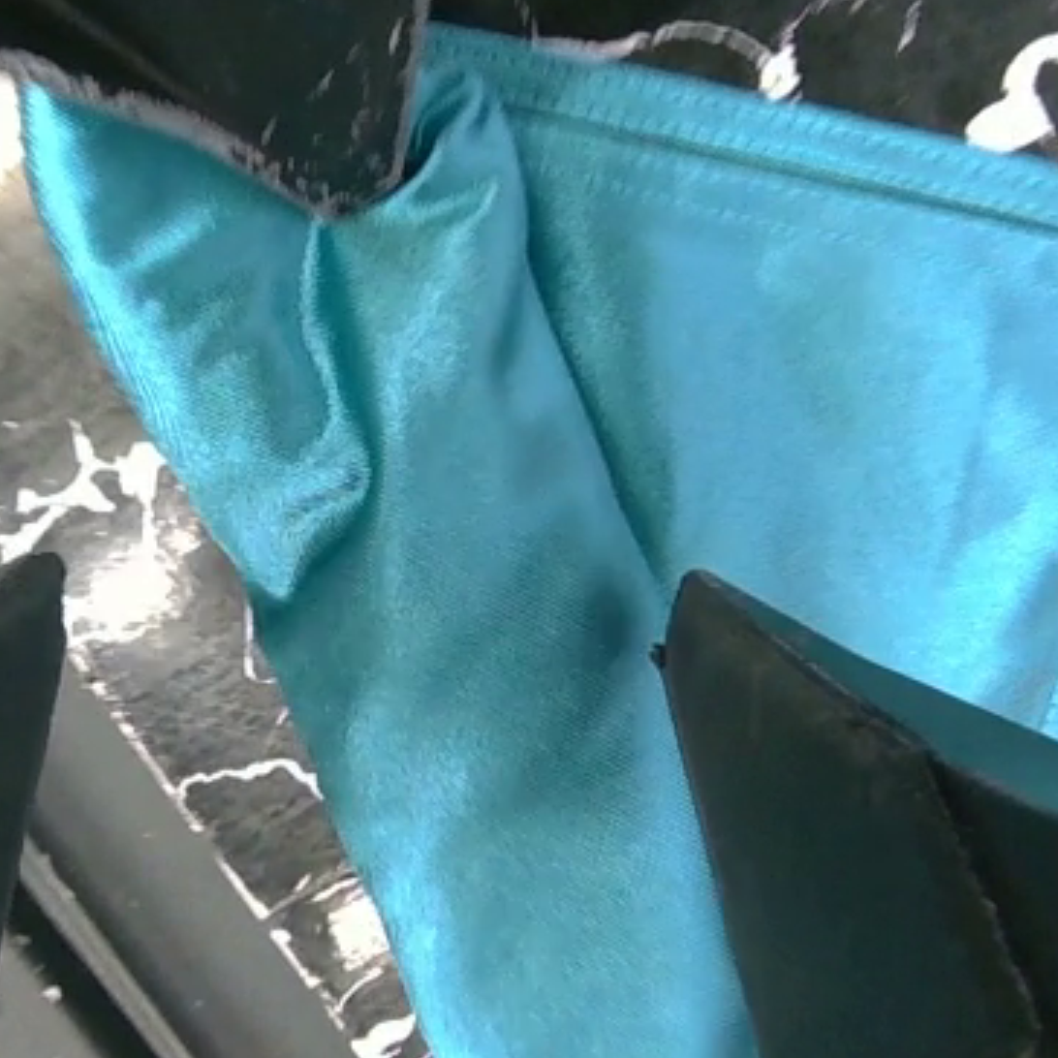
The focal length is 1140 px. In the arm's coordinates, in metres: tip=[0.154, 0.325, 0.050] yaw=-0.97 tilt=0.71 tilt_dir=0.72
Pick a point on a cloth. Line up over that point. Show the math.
Cloth: pixel (658, 326)
Spot straight below the gripper: (353, 586)
Error right in the image ≈ 0.044 m
Error up in the image ≈ 0.033 m
Image right, in the arm's axes = (cos(yaw), sin(yaw)) = (cos(-0.97), sin(-0.97)) = (0.565, -0.825)
Image up, in the arm's axes = (-sin(yaw), cos(yaw)) = (0.825, 0.565)
Move = error right * image right + error up * image up = 0.044 * (0.565, -0.825) + 0.033 * (0.825, 0.565) = (0.052, -0.018) m
Target = tip + move = (0.154, 0.325) + (0.052, -0.018) = (0.206, 0.307) m
Distance to move = sqrt(0.052^2 + (-0.018)^2) = 0.055 m
Already lined up (within 0.02 m)? 0.055 >= 0.02, so no
